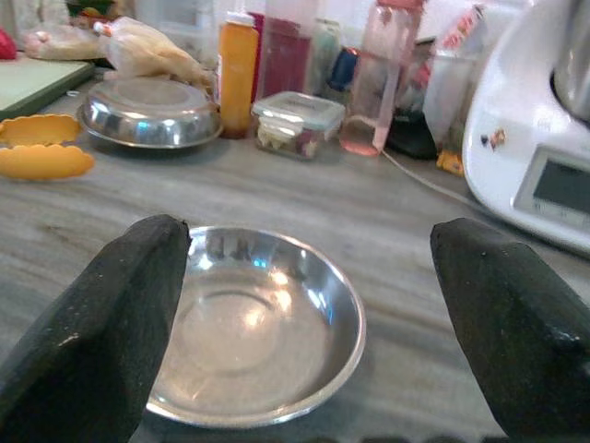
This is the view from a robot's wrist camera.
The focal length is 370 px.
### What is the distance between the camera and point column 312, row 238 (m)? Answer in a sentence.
Point column 312, row 238 has a depth from the camera of 0.359 m.

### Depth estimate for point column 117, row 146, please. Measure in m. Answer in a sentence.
Point column 117, row 146 lies at roughly 0.466 m from the camera.

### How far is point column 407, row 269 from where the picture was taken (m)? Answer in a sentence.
From where the picture was taken, point column 407, row 269 is about 0.341 m away.

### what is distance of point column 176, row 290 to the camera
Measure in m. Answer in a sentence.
The range from the camera to point column 176, row 290 is 0.092 m.

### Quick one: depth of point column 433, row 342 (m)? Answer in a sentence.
Looking through the camera, point column 433, row 342 is about 0.267 m away.

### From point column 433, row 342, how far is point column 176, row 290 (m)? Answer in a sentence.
The distance separating point column 433, row 342 and point column 176, row 290 is roughly 0.227 m.

